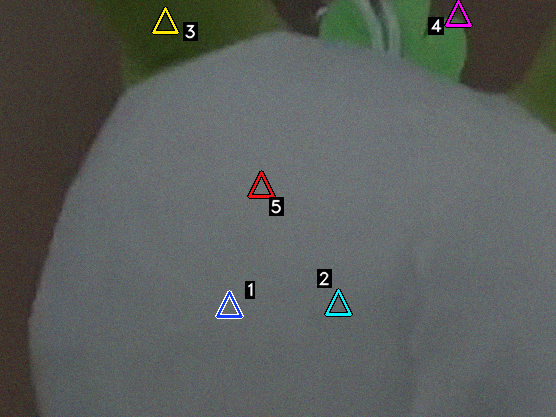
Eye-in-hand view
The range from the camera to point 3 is 13.6 cm.
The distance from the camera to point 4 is 43.2 cm.
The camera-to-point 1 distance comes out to 12.4 cm.
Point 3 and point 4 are 32.4 cm apart.
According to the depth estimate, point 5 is 12.4 cm from the camera.
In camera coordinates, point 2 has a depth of 11.9 cm.
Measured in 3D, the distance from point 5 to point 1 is 1.8 cm.
